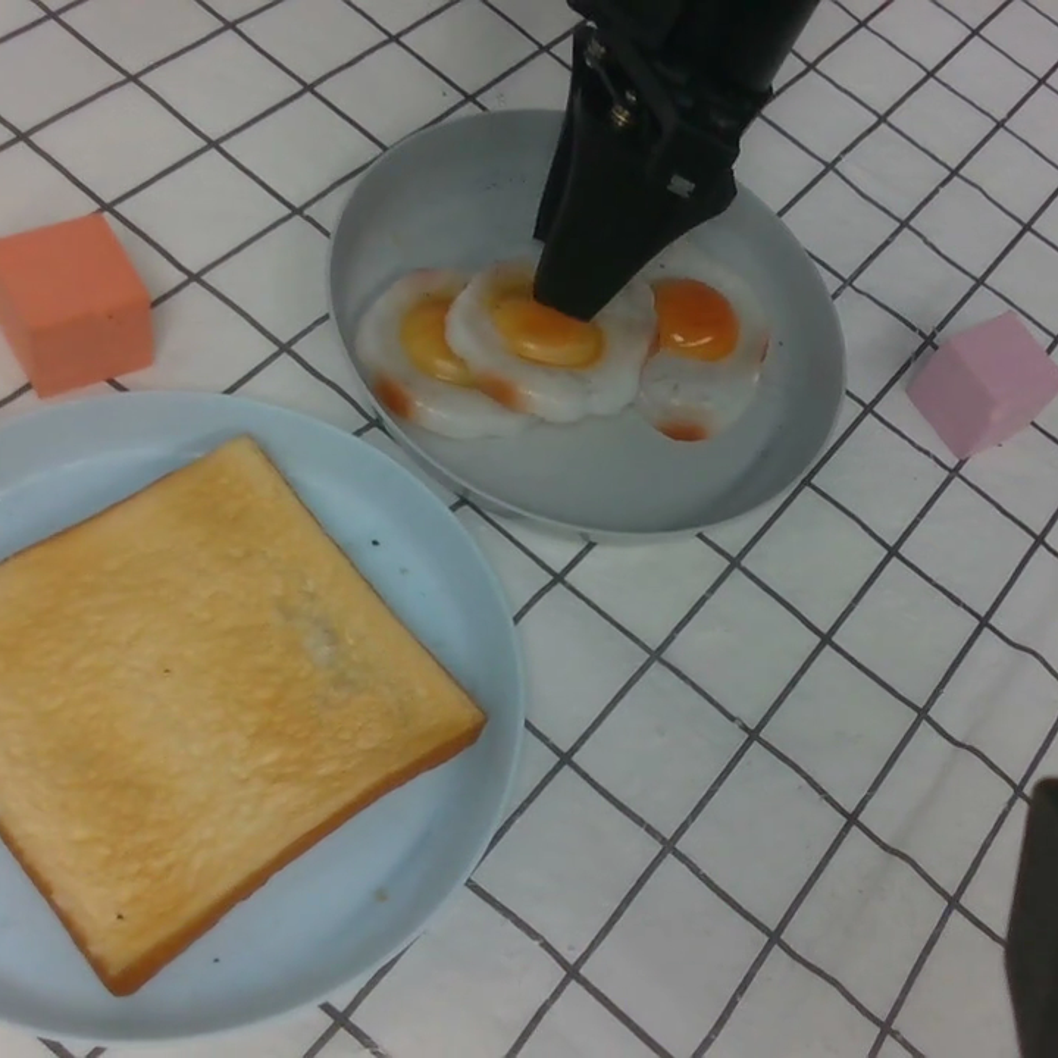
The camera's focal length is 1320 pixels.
**Is the 10 cm opening of the gripper wide enough for the pink cube at (x=985, y=381)? Return a boolean.**
True

**right or left: to end up in the horizontal centre of the frame, which way does the pink cube at (x=985, y=381) move?**
left

